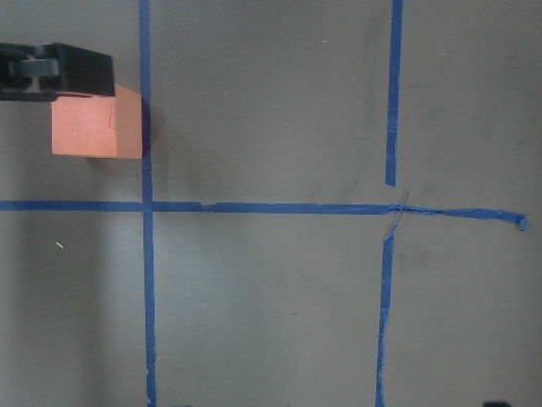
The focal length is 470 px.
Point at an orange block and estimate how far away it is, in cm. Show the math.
Location: (96, 126)
Endpoints: (52, 121), (140, 121)
Apparent size = 140 - 52 = 88 px
Real size ≈ 7.8 cm
Distance = focal length × real size / apparent size = 470 × 7.8 / 88 = 41.7 cm
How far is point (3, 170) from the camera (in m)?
0.487
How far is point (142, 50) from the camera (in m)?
0.465
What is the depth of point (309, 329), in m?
0.503
